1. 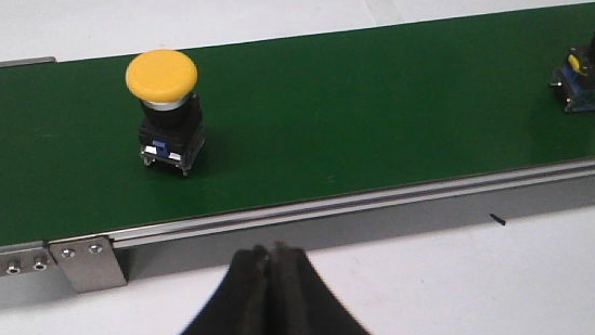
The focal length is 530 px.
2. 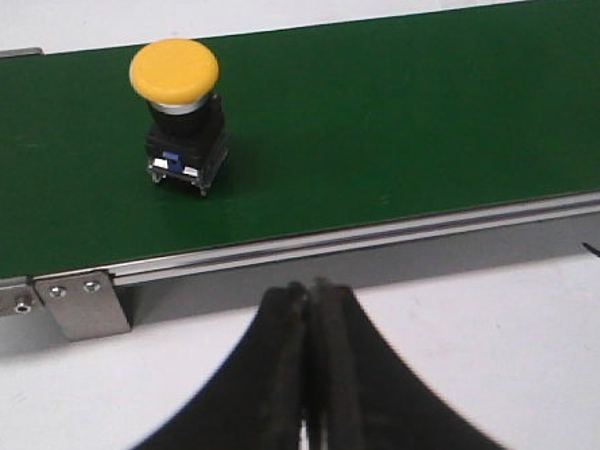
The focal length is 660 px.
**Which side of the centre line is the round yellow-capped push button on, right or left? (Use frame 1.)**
Left.

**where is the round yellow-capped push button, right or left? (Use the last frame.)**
Left.

